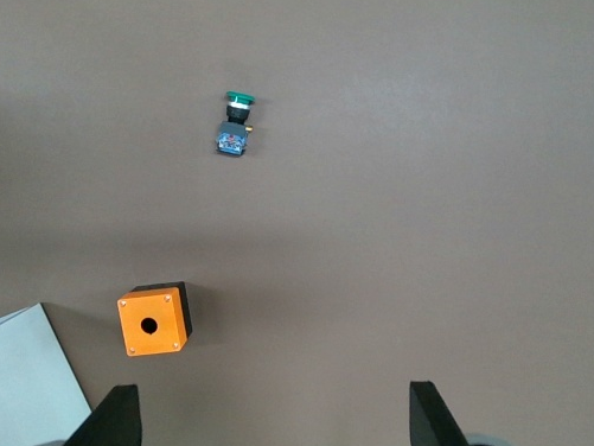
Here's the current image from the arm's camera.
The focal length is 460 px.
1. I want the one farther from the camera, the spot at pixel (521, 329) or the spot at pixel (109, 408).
spot at pixel (521, 329)
